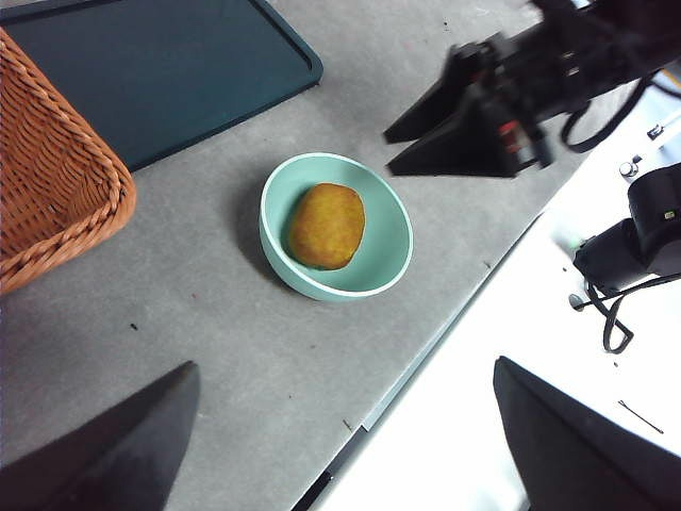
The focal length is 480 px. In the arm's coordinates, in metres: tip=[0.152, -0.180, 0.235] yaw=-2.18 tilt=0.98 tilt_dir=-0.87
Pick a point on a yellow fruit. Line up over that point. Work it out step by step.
Yellow fruit: pixel (327, 224)
Going straight down, the gripper lands at: (222, 489)
Gap right in the image ≈ 0.046 m
Gap up in the image ≈ 0.175 m
Image right, in the arm's axes = (cos(yaw), sin(yaw)) = (cos(-2.18), sin(-2.18)) = (-0.572, -0.820)
Image up, in the arm's axes = (-sin(yaw), cos(yaw)) = (0.820, -0.572)
Move = gap right · image right + gap up · image up = 0.046 · (-0.572, -0.820) + 0.175 · (0.820, -0.572) = (0.117, -0.138) m
New position = tip + move = (0.152, -0.180) + (0.117, -0.138) = (0.269, -0.318) m
Length of the move = √(0.117² + (-0.138)²) = 0.181 m
Lined up to begin with (within 0.02 m)? 0.181 ≥ 0.02, so no
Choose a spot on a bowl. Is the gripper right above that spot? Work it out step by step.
Bowl: pixel (379, 263)
Going straight down, the gripper lands at: (222, 489)
Gap right in the image ≈ 0.096 m
Gap up in the image ≈ 0.162 m
Image right, in the arm's axes = (cos(yaw), sin(yaw)) = (cos(-2.18), sin(-2.18)) = (-0.572, -0.820)
Image up, in the arm's axes = (-sin(yaw), cos(yaw)) = (0.820, -0.572)
Move = gap right · image right + gap up · image up = 0.096 · (-0.572, -0.820) + 0.162 · (0.820, -0.572) = (0.078, -0.171) m
New position = tip + move = (0.152, -0.180) + (0.078, -0.171) = (0.230, -0.351) m
Length of the move = √(0.078² + (-0.171)²) = 0.188 m
Lined up (within 0.02 m)? 0.188 ≥ 0.02, so no
